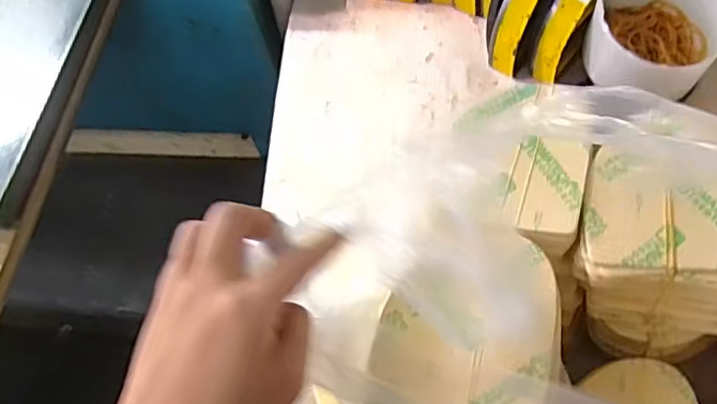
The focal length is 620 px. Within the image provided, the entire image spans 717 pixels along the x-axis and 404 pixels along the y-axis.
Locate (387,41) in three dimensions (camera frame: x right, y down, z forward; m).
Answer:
(0.036, -0.188, 0.711)

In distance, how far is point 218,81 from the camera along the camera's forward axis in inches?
34.39

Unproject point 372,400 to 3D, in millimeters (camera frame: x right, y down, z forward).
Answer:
(10, 113, 365)

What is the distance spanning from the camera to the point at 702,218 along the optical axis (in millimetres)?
382

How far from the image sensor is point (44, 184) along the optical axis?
566mm

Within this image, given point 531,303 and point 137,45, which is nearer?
point 531,303

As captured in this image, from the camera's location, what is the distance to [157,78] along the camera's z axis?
82.8cm

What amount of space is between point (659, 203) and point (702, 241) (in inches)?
1.42

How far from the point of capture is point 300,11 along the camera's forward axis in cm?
74.3

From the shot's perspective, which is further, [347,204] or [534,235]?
[347,204]

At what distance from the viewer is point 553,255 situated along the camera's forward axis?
1.397 feet

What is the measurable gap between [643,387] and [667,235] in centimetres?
12.2

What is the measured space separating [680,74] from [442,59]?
0.845ft

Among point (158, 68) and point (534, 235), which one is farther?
point (158, 68)

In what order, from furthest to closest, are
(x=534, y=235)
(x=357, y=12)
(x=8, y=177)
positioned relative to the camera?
1. (x=357, y=12)
2. (x=8, y=177)
3. (x=534, y=235)

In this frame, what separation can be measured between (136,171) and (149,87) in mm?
416

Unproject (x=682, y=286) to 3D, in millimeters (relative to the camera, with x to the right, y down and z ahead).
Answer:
(210, 55, 381)

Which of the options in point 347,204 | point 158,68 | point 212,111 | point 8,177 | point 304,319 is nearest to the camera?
point 304,319

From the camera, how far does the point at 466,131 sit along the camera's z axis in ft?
1.403

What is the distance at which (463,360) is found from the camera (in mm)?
367

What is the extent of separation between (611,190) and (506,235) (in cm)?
8.1

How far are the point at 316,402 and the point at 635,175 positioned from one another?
1.067 feet

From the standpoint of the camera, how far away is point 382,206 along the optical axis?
648 millimetres
